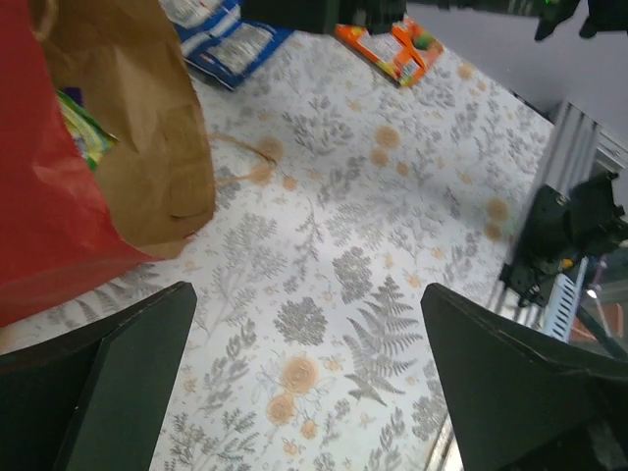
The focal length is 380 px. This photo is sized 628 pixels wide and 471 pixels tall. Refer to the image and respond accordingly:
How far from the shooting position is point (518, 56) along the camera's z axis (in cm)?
68.9

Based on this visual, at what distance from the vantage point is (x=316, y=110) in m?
0.552

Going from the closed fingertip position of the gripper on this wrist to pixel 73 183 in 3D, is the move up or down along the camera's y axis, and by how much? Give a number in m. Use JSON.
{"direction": "up", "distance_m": 0.051}

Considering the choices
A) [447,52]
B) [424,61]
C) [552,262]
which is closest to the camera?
[552,262]

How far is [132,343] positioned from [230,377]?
338 millimetres

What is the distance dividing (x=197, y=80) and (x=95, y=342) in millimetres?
505

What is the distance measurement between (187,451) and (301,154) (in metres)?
0.376

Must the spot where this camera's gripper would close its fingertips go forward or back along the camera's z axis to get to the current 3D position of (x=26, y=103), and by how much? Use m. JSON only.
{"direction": "forward", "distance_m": 0.054}

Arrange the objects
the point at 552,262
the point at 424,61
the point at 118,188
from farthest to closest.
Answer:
the point at 424,61 → the point at 552,262 → the point at 118,188

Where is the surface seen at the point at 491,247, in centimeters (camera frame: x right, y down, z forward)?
(25.8, 1.0, 55.8)

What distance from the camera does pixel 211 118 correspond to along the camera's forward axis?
50.3 centimetres

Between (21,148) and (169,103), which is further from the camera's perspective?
(169,103)

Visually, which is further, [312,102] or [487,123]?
[487,123]

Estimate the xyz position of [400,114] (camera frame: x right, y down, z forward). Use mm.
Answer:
(132, -197, 592)

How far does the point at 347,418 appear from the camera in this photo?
430 mm

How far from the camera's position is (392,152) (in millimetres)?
565

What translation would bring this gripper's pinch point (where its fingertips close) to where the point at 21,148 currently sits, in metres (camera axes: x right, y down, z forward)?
(-0.157, -0.069, 0.056)

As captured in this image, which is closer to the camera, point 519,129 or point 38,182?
point 38,182

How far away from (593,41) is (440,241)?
440mm

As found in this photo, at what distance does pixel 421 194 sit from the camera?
1.818 feet

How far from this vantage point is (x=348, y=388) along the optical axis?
441 mm

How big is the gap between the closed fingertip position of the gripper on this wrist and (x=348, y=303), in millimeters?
332

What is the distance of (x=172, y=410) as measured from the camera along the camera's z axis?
38.7 cm

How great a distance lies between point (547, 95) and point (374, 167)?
43.2cm

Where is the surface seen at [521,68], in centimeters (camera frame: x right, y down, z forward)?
(38.3, -32.2, 70.1)

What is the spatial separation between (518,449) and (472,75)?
0.714 m

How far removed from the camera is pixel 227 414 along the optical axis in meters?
0.399
